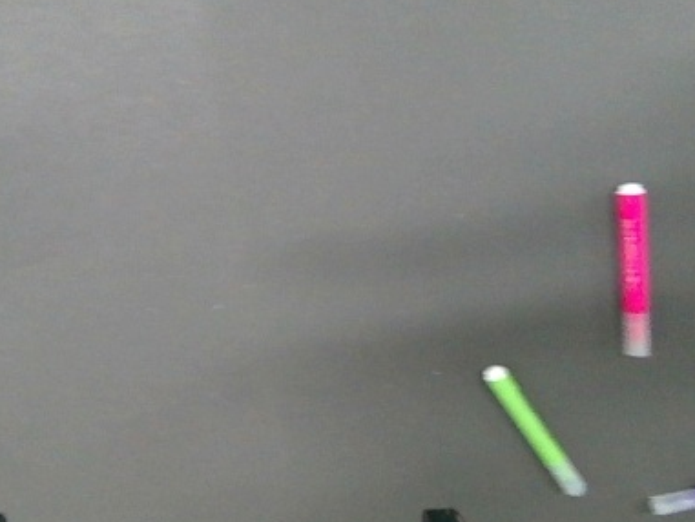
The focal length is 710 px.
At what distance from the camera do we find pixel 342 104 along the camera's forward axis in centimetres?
49.5

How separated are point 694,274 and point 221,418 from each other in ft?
1.221

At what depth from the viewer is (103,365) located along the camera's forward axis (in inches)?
20.35

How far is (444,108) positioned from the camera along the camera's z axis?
0.505m

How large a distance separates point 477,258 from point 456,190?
53mm

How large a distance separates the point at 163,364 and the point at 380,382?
16.7cm

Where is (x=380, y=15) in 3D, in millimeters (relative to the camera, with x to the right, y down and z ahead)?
(21, -164, 485)

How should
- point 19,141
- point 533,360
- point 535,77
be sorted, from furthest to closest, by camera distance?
1. point 533,360
2. point 535,77
3. point 19,141

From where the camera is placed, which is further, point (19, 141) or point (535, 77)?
point (535, 77)

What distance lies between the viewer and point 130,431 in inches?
20.95

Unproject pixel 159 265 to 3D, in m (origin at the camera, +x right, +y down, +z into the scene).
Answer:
(-0.137, 0.003, 0.505)

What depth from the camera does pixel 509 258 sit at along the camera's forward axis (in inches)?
21.16

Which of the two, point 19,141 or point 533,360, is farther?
point 533,360

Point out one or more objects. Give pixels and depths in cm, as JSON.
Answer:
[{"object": "pink marker", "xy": [632, 265], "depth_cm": 54.4}]

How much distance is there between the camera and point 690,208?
54.6cm

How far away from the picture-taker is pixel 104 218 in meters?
0.492

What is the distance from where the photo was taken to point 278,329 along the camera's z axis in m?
0.528

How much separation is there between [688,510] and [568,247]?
0.254 metres
